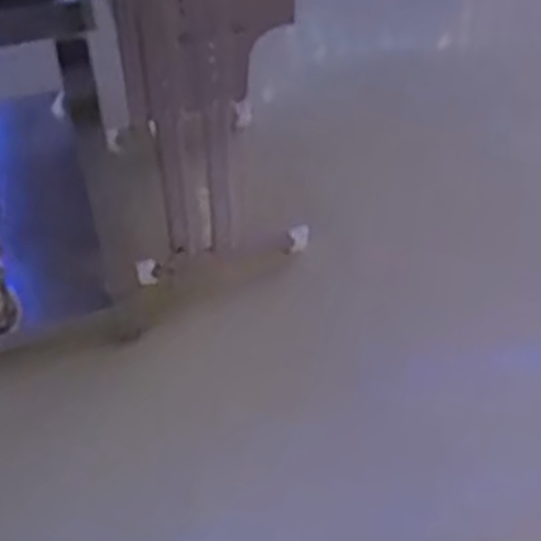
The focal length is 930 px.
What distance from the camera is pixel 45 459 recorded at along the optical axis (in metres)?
2.00

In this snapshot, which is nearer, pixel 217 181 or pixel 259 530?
pixel 217 181

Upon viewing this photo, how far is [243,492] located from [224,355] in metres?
0.38

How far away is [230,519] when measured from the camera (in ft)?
7.25

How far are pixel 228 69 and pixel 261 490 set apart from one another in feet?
3.56

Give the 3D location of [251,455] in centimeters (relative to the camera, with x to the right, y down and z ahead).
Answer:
(-4.5, 43.2, 219.9)

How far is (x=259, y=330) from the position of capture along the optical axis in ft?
6.64

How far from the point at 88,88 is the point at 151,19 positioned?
177 mm

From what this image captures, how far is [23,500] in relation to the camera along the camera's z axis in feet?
6.59

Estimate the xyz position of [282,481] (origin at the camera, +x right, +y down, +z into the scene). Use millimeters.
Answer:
(28, 506, 2270)

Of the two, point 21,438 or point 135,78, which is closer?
point 135,78

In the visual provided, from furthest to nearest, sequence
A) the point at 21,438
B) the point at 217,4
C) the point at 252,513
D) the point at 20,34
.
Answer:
1. the point at 252,513
2. the point at 21,438
3. the point at 217,4
4. the point at 20,34

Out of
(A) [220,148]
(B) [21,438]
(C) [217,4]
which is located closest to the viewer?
(C) [217,4]

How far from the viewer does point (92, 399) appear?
198.7 centimetres

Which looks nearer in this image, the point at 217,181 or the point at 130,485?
the point at 217,181

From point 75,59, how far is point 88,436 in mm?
922

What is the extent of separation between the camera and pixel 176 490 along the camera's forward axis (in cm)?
212.0

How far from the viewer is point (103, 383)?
6.496ft

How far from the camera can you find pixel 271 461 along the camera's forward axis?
88.17 inches

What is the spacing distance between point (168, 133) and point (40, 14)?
44.1cm

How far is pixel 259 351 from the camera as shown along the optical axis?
2.06 m

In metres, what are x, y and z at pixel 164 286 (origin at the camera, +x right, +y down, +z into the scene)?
(-0.211, 0.032, 1.847)

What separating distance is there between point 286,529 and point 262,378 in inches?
17.82
